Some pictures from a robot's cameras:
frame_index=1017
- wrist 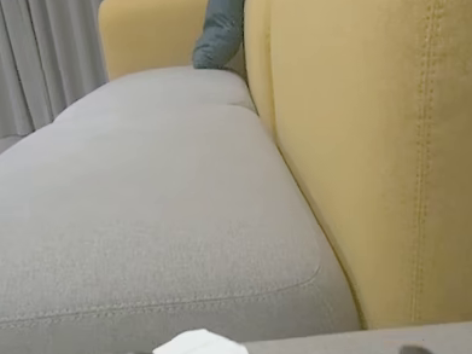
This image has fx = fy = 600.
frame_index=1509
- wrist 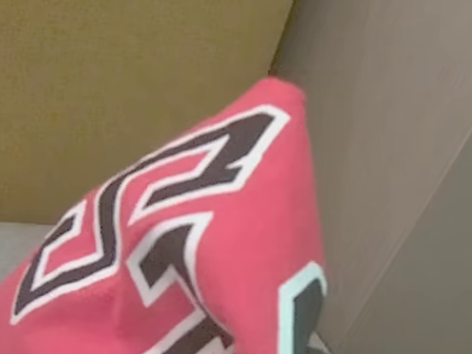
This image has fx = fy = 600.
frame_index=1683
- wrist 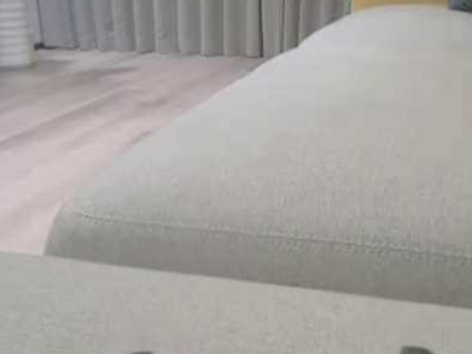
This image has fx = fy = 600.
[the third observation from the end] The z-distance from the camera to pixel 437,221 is 46.3 centimeters.
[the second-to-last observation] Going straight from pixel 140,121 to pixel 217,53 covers 7.2 centimeters.
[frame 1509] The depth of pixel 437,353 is 47.4 centimeters.
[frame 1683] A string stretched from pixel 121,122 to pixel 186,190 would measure 181.5 centimeters.
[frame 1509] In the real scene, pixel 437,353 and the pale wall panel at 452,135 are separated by 20.0 centimeters, point to point.
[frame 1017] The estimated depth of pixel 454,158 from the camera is 44.7 centimeters.
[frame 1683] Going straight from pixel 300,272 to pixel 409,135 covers 25.3 centimeters.
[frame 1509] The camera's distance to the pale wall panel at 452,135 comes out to 37.4 centimeters.
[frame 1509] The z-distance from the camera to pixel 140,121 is 45.0 centimeters.
